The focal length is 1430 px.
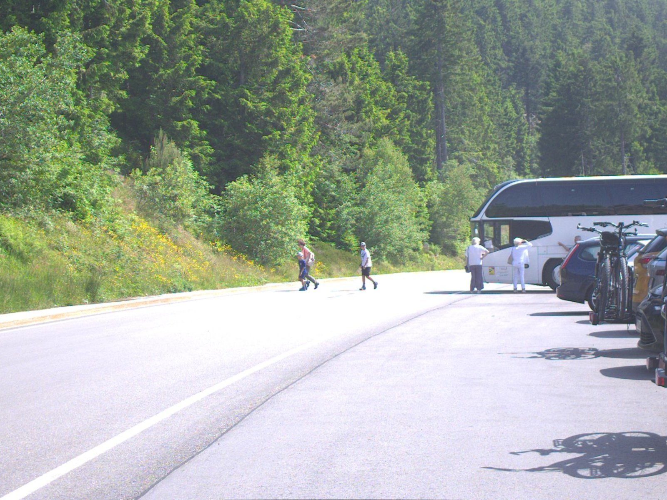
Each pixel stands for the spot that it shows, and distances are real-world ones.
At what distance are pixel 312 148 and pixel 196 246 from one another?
17408 millimetres

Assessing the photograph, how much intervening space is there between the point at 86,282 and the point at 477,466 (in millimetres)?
31853

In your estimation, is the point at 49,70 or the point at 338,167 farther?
the point at 338,167

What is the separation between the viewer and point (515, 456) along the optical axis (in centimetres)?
943

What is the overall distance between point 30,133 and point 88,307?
364 inches

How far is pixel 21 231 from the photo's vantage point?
38.4m

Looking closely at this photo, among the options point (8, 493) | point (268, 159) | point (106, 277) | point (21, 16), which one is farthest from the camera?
point (268, 159)

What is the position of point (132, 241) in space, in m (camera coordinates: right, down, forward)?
(-6.79, -0.30, 48.22)

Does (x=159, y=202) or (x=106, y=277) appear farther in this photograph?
(x=159, y=202)

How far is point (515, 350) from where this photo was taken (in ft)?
60.2

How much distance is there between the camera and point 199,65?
221 ft

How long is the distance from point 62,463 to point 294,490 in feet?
7.31

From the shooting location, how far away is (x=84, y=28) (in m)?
50.6

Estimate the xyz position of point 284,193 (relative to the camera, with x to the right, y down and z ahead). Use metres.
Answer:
(-2.15, -2.48, 63.25)

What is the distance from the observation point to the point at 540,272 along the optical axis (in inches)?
1683

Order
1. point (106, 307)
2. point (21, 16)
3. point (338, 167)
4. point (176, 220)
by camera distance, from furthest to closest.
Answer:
point (338, 167)
point (176, 220)
point (21, 16)
point (106, 307)

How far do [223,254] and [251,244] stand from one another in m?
9.05

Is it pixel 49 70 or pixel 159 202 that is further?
pixel 159 202

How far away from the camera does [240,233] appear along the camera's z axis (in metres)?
62.4

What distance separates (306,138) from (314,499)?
205 feet

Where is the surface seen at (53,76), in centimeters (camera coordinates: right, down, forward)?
(-839, -519, 4287)

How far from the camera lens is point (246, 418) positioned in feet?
38.8

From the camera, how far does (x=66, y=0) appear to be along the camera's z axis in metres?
49.2
